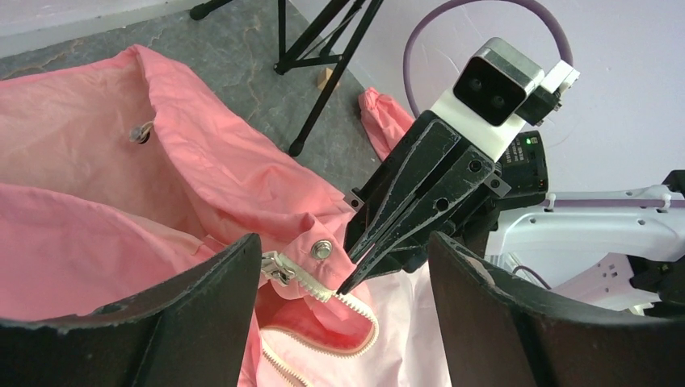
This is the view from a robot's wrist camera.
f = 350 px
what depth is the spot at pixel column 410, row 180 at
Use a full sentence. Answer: From the viewpoint of this photo, the spot at pixel column 410, row 180 is 0.220 metres away.
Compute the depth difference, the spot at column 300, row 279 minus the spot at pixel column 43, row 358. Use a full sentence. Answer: The distance from the camera to the spot at column 300, row 279 exceeds that to the spot at pixel column 43, row 358 by 0.128 metres.
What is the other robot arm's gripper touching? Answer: Pink fabric beside the zipper
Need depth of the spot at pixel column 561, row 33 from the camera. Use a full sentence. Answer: The distance from the camera to the spot at pixel column 561, row 33 is 0.586 metres.
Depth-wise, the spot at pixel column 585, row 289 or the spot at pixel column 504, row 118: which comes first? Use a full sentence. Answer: In the comparison between the spot at pixel column 585, row 289 and the spot at pixel column 504, row 118, the closer to the camera is the spot at pixel column 504, row 118.
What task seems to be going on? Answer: Working a jacket's zipper
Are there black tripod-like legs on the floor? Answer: Yes, near the wall
